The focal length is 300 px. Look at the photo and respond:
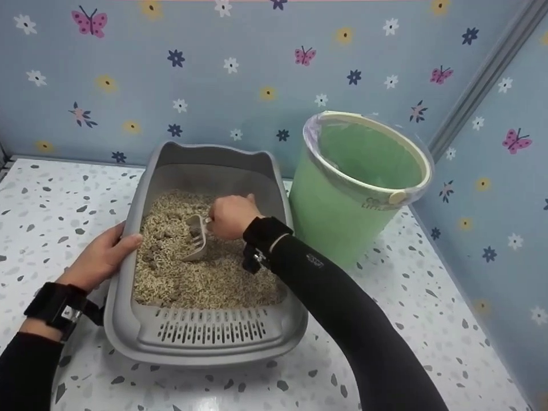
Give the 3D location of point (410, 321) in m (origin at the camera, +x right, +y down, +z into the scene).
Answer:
(0.303, 0.256, 0.669)

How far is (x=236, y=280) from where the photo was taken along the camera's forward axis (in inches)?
24.31

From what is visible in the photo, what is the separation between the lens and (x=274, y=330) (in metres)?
0.47

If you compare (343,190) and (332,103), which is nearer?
(343,190)

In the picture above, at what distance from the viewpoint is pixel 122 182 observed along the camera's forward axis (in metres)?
0.77

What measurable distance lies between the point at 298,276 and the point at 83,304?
0.33 m

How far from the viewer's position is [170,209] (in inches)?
27.70

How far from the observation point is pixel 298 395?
51.2cm

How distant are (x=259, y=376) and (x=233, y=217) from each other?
281 mm

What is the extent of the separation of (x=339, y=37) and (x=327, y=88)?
118mm

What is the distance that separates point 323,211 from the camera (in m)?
0.59

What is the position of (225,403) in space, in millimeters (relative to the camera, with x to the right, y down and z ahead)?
(-78, 321, 482)

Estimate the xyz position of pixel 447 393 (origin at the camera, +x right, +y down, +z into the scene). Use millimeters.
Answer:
(331, 359, 576)

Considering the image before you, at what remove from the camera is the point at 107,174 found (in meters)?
0.77

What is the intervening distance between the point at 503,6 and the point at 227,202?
76.6 cm

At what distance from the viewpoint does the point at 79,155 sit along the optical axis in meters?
0.81

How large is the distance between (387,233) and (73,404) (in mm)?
778

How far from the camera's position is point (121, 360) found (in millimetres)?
492

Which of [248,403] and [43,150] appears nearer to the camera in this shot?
[248,403]

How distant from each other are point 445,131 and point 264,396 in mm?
850
